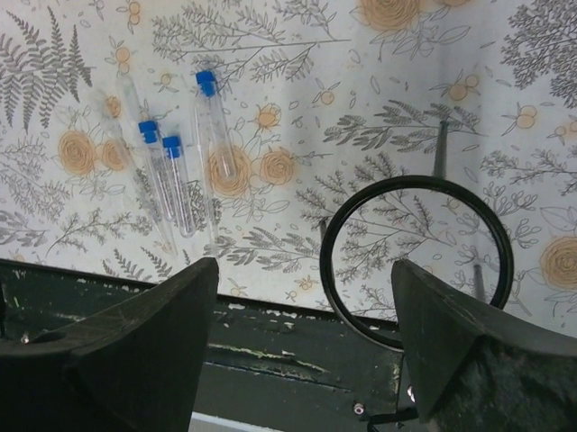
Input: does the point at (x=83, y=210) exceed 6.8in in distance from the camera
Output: yes
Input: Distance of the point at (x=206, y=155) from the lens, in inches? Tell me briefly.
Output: Its depth is about 12.6in.
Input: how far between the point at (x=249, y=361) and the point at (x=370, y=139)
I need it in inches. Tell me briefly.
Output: It's about 8.6in.
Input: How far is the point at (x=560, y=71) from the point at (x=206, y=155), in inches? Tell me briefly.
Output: 10.0in or so.
